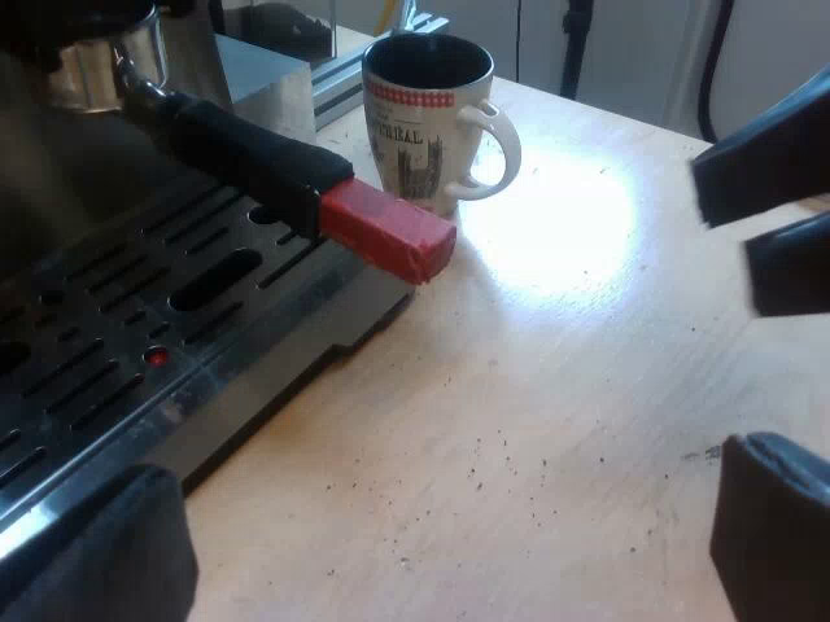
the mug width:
8.1 cm.
